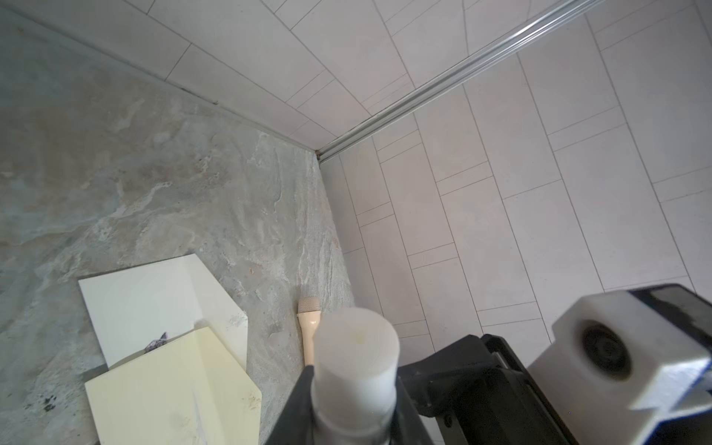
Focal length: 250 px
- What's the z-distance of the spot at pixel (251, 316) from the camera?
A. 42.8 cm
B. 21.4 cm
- A.
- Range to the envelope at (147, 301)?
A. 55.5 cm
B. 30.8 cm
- B.
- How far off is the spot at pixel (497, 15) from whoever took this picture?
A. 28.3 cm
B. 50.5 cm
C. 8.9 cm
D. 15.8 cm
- B.
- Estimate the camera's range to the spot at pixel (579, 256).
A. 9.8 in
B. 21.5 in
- B.
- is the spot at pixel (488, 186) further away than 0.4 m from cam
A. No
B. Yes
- B.
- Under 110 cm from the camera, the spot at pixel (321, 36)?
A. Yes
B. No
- A.
